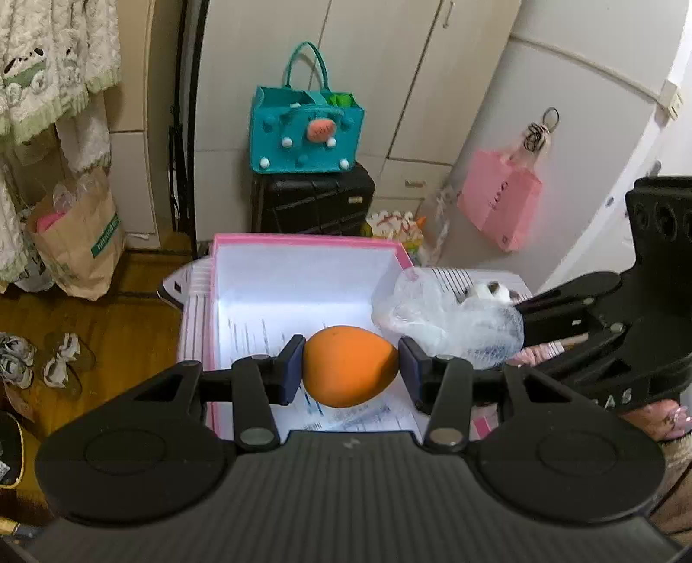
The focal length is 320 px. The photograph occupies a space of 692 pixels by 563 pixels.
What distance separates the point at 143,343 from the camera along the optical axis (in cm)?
88.9

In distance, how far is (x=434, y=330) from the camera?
15.0 centimetres

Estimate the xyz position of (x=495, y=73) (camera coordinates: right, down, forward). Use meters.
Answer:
(0.576, -0.761, 1.003)

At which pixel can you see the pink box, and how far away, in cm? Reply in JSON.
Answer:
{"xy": [303, 239], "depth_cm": 31.5}

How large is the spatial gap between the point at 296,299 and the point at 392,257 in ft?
0.394

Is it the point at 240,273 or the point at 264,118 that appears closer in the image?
the point at 240,273

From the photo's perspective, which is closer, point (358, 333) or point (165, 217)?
point (358, 333)

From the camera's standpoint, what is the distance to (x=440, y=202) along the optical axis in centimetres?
127.2

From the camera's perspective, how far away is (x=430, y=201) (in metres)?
1.310

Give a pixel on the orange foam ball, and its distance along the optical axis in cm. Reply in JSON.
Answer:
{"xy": [349, 366], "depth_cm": 12.5}

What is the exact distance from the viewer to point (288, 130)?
0.735 m

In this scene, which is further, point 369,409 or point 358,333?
point 369,409

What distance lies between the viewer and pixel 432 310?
0.157m

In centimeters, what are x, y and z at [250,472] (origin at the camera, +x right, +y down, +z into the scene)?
(-1.7, 3.4, 4.5)

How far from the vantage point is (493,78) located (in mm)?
1016

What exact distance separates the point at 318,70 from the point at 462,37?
51.1cm

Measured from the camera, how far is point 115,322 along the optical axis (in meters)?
0.898

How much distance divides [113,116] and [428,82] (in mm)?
1041

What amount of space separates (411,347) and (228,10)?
88.8 cm
